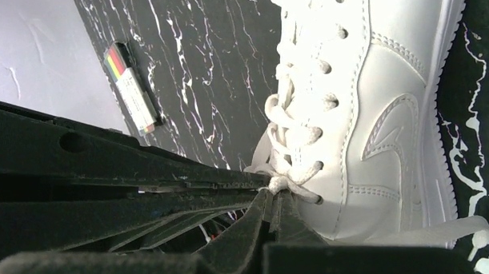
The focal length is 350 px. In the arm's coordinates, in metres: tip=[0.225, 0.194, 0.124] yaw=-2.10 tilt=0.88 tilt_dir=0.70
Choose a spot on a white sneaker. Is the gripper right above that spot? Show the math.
White sneaker: pixel (349, 149)
Where the gripper would land: (415, 114)
Gap right in the image ~ 0.018 m, ignoring height (the point only appears left of the landing spot because of the viewpoint)
Gap up in the image ~ 0.022 m, ignoring height (the point only appears below the landing spot because of the viewpoint)
Image right, in the arm's axes = (cos(yaw), sin(yaw)) = (cos(-2.10), sin(-2.10)) = (-0.505, -0.863)
Image up, in the arm's axes = (-sin(yaw), cos(yaw)) = (0.863, -0.505)
Move = gap right * image right + gap up * image up = 0.018 * (-0.505, -0.863) + 0.022 * (0.863, -0.505) = (0.010, -0.027) m
Goal = tip + move = (0.225, 0.194) + (0.010, -0.027) = (0.235, 0.167) m
Distance to move = sqrt(0.010**2 + (-0.027)**2) = 0.029 m
Lined up (within 0.02 m)? 0.029 >= 0.02, so no
